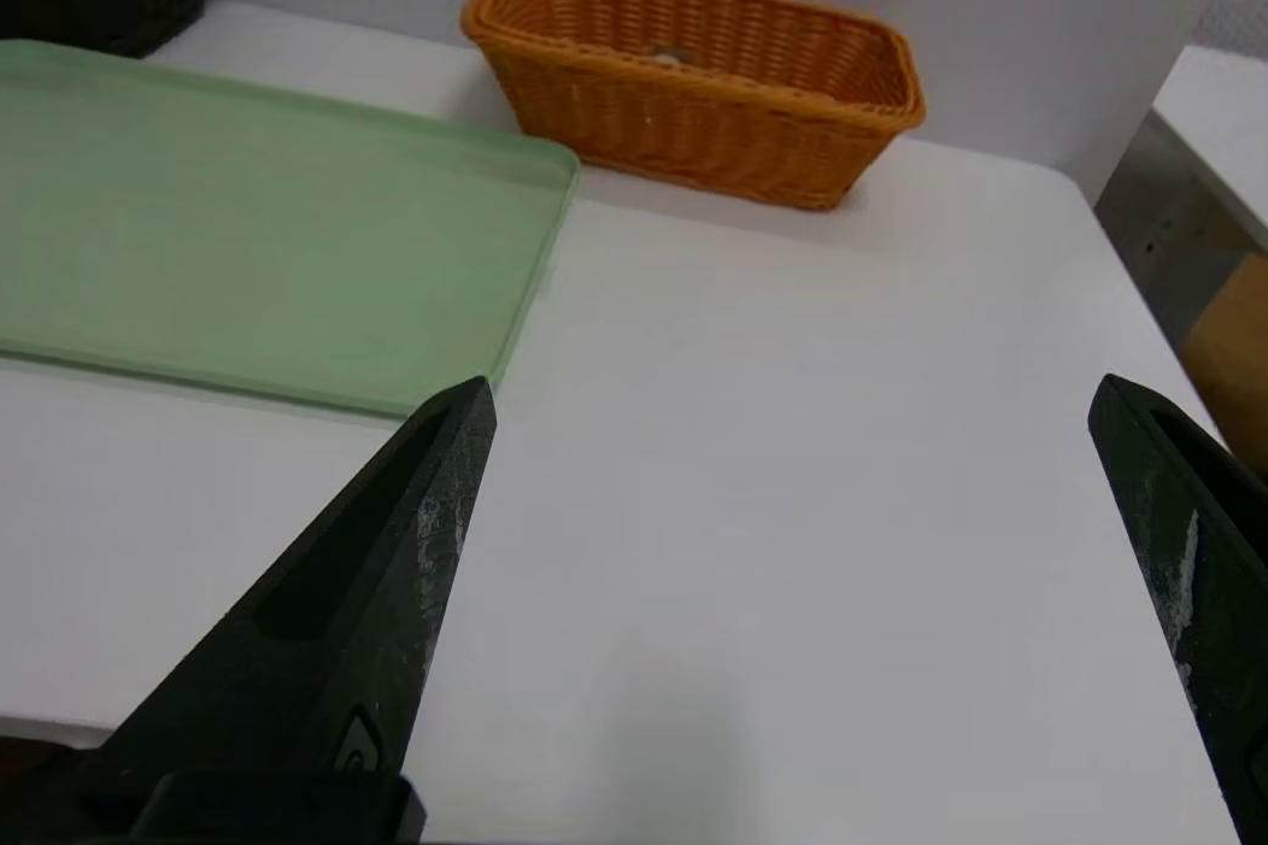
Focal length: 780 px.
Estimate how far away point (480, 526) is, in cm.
31.7
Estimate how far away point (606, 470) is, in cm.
34.9
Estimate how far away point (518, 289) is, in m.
0.42
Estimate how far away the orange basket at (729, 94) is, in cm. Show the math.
Real span ≈ 26.9 cm
Edges: (466, 34), (909, 128)
Span in the image = √((909 - 466)² + (128 - 34)²) = 453 px
Distance from the camera = focal length · real span / span in the image = 780 · 26.9 / 453 = 46.3 cm
